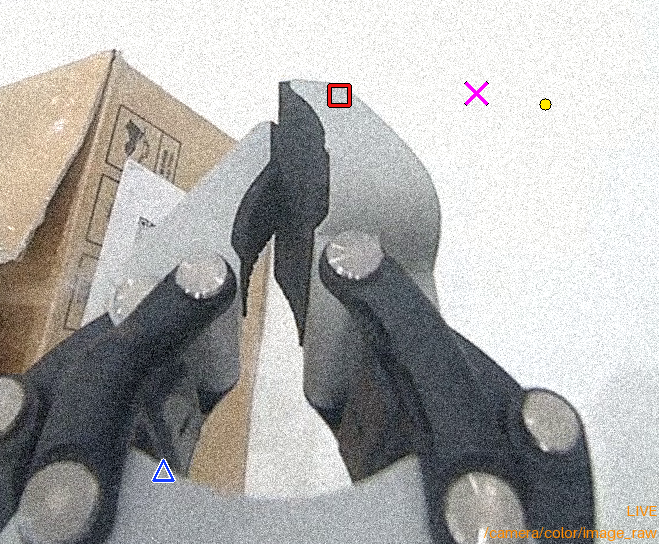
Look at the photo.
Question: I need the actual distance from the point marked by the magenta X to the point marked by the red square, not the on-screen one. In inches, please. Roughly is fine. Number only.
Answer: 10

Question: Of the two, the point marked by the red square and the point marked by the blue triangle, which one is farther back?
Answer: point marked by the red square

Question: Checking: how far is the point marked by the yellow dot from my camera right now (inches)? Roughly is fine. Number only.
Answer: 13

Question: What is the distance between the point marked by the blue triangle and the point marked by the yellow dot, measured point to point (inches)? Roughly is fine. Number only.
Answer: 12

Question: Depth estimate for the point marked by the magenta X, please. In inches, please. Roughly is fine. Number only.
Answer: 13

